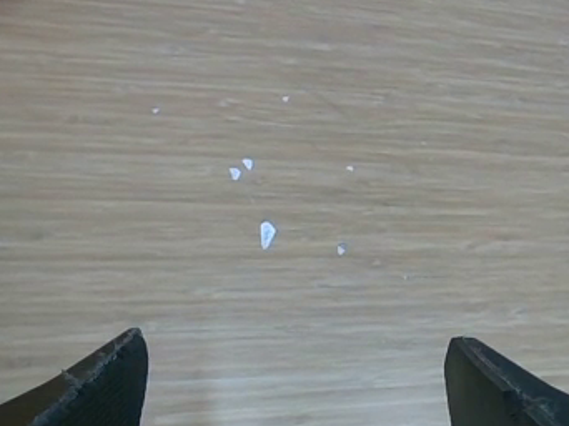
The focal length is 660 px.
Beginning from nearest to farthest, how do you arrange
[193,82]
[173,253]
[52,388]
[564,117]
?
1. [52,388]
2. [173,253]
3. [193,82]
4. [564,117]

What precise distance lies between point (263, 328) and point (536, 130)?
24.4cm

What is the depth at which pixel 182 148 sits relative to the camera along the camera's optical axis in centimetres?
39.4

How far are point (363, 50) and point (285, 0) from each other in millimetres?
61

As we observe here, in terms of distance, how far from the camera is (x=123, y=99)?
1.295 ft

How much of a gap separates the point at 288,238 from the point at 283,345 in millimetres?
64

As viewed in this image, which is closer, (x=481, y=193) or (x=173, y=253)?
(x=173, y=253)

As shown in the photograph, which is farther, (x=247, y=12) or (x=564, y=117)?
(x=564, y=117)

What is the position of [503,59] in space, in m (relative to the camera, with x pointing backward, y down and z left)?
(-0.471, -0.110, -0.157)

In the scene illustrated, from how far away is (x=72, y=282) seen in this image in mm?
358

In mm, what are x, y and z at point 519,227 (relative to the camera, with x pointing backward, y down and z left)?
(-435, 10, -159)

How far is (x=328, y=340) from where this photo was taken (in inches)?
15.04

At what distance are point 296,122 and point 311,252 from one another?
0.084 meters

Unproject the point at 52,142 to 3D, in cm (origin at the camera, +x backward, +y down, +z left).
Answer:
(-37.7, -3.9, 13.0)

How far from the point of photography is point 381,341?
1.278ft

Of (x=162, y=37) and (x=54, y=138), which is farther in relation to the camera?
(x=162, y=37)

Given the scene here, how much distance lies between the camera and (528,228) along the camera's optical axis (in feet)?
1.433

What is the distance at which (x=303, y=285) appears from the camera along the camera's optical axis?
15.27 inches

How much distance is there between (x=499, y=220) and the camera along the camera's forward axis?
433 millimetres

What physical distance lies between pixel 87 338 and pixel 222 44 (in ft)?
0.649

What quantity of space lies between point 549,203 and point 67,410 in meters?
0.413

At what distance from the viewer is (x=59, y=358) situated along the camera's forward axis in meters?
0.345

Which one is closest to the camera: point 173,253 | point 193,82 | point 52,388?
point 52,388
